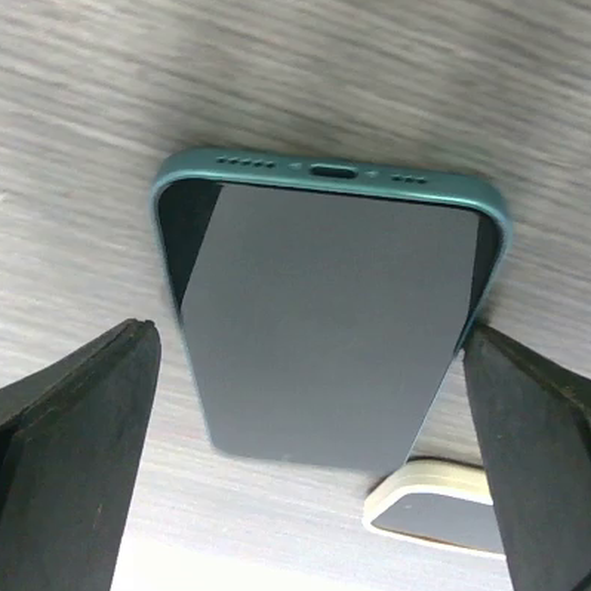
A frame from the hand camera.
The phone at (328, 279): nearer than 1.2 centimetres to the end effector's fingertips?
Nope
